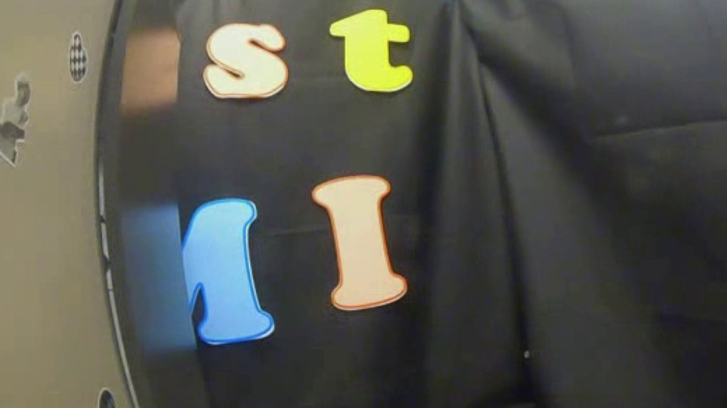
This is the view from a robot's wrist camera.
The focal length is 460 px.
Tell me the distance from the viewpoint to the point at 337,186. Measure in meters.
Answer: 0.923 m
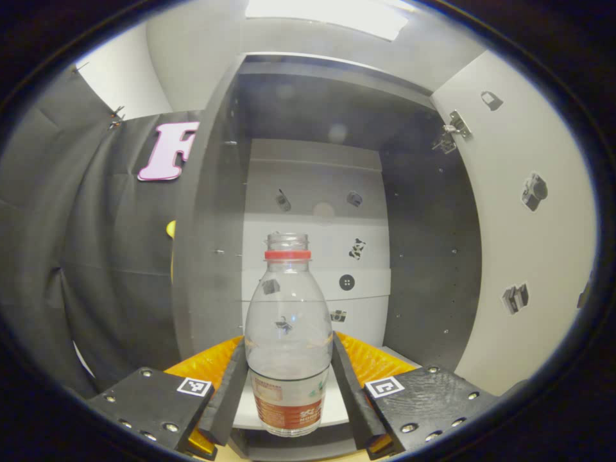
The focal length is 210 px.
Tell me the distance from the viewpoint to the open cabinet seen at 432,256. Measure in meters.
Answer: 0.314 m
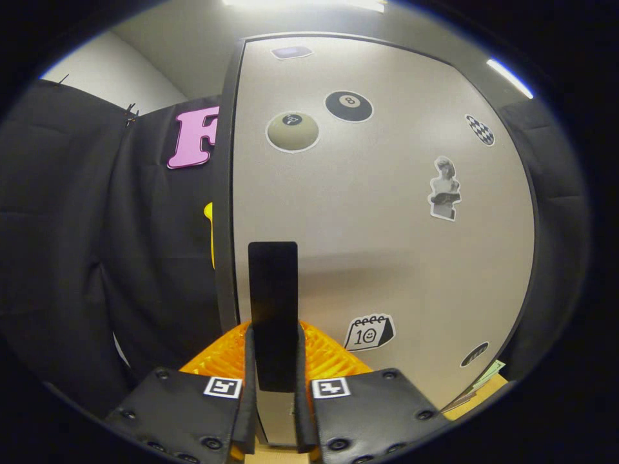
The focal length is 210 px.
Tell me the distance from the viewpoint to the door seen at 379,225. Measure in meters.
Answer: 0.164 m
